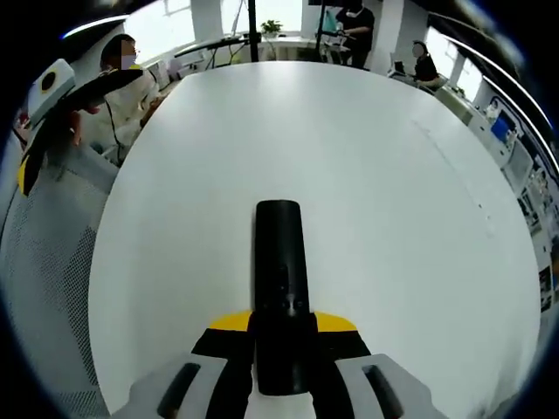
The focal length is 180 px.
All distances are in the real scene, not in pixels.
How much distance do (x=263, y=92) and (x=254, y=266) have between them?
1.106ft

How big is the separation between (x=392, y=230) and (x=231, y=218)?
0.154 meters

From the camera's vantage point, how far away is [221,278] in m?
0.136

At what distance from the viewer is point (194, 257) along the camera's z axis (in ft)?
0.470

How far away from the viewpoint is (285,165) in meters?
0.194

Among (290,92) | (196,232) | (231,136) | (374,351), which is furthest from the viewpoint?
(290,92)

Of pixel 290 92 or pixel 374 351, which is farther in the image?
pixel 290 92

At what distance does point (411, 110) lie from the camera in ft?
1.069

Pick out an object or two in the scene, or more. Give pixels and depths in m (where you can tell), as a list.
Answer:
- grey mesh chair (44, 271)
- white table (367, 174): 0.193 m
- slim black remote control (282, 289): 0.112 m
- seated person (125, 91)

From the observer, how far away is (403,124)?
27.2 centimetres

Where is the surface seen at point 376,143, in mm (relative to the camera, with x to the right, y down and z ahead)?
(139, -116, 225)

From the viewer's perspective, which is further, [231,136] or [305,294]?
[231,136]

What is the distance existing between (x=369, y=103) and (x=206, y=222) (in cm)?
39.0

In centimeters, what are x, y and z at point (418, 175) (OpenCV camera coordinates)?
(19.3, -6.8, 20.0)

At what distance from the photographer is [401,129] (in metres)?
0.258

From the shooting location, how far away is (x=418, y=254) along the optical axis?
146 mm

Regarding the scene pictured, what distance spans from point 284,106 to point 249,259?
25.6cm

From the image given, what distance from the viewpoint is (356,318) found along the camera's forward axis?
121mm
